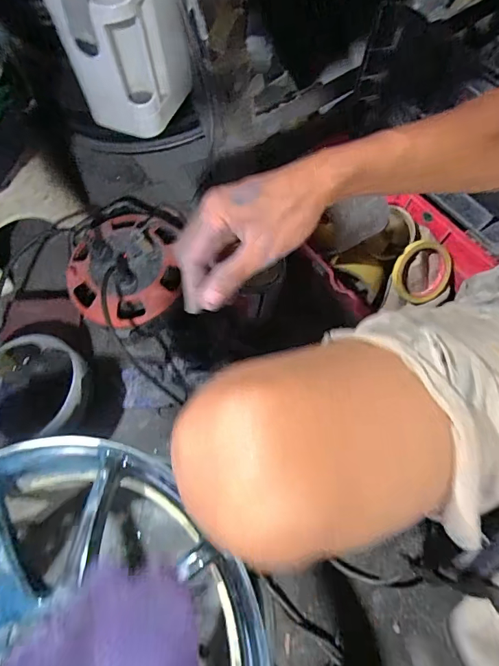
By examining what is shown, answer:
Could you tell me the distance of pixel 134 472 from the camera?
18.78 inches

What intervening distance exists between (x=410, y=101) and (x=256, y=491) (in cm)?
65.9

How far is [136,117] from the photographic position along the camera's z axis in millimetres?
452

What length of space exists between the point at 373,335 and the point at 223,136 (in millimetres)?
416

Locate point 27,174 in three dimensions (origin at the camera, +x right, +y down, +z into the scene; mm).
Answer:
(-336, -249, 603)

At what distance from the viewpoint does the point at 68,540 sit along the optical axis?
24.00 inches

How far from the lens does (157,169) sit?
2.647 feet

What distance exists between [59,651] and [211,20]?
1.637 feet

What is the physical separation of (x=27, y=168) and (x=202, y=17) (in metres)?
0.36

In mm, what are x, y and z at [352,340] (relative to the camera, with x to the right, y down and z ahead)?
(67, 1, 264)

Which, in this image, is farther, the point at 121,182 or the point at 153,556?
the point at 121,182

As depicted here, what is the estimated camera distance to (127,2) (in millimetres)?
336

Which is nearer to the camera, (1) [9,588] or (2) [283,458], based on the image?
(2) [283,458]

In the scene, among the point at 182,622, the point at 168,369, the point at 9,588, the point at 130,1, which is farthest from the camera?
the point at 168,369

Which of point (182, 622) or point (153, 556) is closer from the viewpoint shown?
point (182, 622)

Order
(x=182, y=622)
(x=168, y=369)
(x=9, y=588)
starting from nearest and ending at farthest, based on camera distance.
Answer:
1. (x=182, y=622)
2. (x=9, y=588)
3. (x=168, y=369)

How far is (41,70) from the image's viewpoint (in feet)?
2.49

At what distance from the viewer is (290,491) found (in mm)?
198

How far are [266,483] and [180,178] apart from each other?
74.7 cm

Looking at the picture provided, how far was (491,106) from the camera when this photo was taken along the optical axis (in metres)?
0.29

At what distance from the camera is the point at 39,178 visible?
2.035 feet

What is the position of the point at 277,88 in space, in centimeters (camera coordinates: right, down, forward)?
(5.4, -46.7, 71.5)

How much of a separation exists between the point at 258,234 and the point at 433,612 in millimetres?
579
